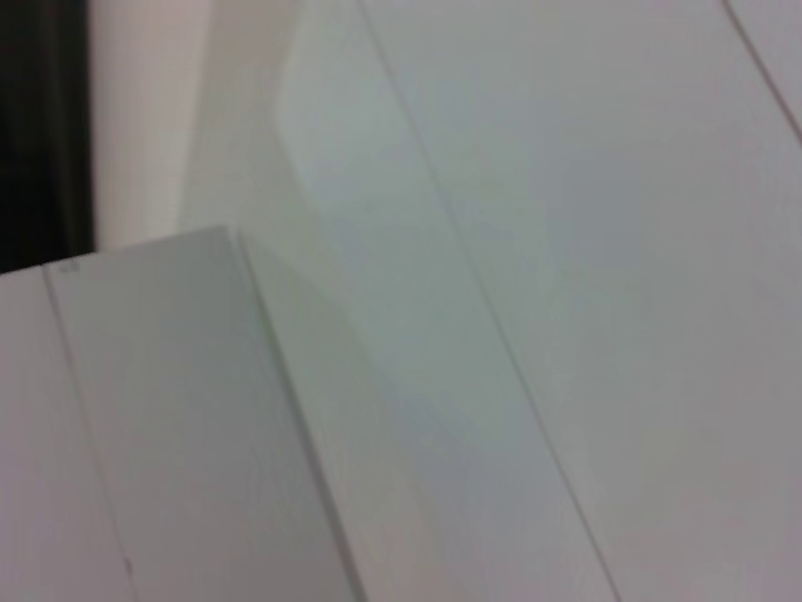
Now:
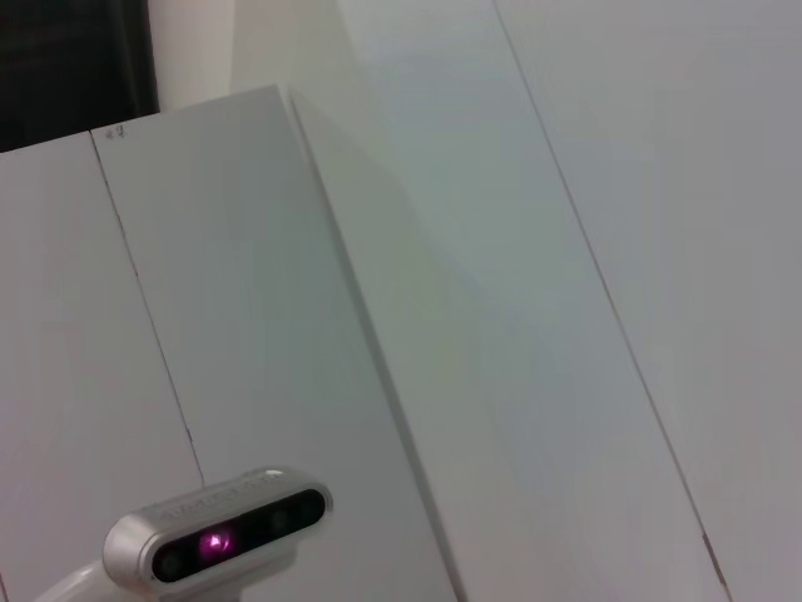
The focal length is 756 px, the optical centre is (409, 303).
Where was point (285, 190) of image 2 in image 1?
[231, 319]
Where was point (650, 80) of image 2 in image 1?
[552, 224]
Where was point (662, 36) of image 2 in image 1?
[558, 192]
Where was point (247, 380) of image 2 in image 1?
[190, 505]
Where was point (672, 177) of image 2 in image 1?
[573, 298]
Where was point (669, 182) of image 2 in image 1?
[571, 302]
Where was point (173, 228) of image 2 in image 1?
[121, 357]
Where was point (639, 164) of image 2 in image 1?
[548, 289]
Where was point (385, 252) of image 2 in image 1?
[329, 374]
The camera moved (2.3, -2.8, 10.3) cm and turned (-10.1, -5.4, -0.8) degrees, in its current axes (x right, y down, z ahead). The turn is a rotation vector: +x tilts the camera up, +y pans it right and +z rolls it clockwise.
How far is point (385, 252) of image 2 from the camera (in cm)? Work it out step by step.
Match in image 1: (329, 374)
Lens distortion: small
Without the rotation = (329, 374) rotated by (10.1, 5.4, 0.8) degrees = (401, 240)
Disparity in x = 401 - 385 = 16 px
Pixels from centre = 401 - 409 = -8 px
Depth = (focal length * move right - pixels from centre * move ahead) / disparity = (756 * 2.3 - (-8) * 10.3) / 16 = (1738.8 - (-82.4)) / 16 = 1821.2 / 16 = 113.8 cm
